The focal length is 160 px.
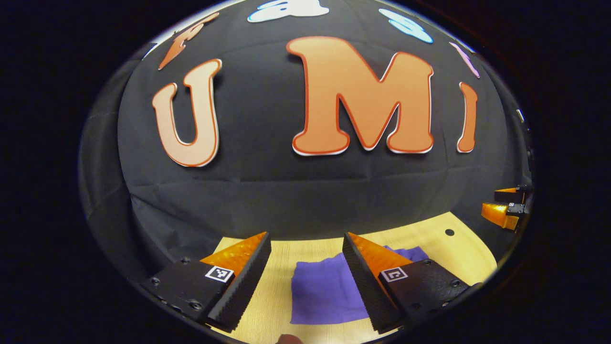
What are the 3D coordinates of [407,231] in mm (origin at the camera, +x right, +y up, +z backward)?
(439, -262, -497)

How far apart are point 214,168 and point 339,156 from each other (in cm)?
31.4

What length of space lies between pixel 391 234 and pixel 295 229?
0.39 m

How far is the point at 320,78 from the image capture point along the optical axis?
239 millimetres

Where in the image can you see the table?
(429, 239)

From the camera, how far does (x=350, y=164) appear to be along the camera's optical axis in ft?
1.13

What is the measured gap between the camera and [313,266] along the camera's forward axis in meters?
0.41

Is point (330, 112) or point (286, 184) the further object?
point (286, 184)

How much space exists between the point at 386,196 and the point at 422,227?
342mm

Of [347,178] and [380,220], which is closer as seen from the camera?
[347,178]

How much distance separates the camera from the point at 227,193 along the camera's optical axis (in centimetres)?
39.8

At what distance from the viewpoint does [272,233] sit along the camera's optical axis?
0.51m

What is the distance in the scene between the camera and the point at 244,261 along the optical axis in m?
0.09

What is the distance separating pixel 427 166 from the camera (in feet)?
1.11

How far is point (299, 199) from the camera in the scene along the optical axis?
15.99 inches

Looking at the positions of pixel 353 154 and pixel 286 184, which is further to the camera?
pixel 286 184

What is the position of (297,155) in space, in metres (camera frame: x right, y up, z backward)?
(-0.012, 0.051, -0.331)

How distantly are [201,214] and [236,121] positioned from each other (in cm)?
40.2
